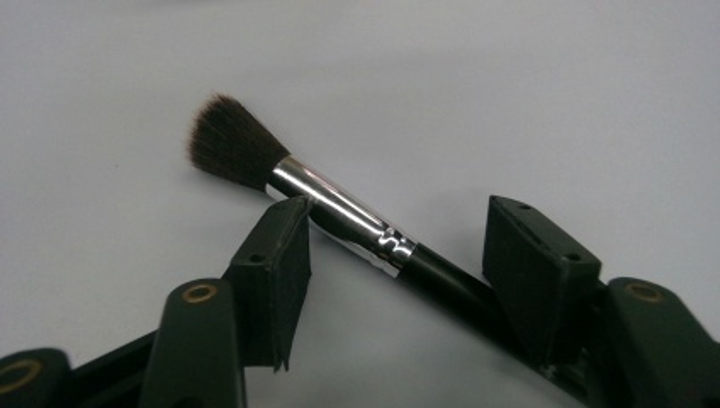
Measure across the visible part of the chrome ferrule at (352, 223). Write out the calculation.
Physical size ≈ 4.4 cm
Opposite edges: (273, 170), (407, 260)
Size in the image = √((407 − 273)² + (260 − 170)²) = 161 px
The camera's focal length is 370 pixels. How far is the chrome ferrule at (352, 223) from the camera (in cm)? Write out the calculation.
Distance = focal length × physical size ÷ size in the image = 370 × 4.4 ÷ 161 = 10.1 cm
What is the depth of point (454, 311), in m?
0.099
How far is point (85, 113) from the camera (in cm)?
12.9
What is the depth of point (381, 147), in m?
0.123
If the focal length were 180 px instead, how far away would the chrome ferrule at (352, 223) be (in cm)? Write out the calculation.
Distance = focal length × physical size ÷ size in the image = 180 × 4.4 ÷ 161 = 4.9 cm
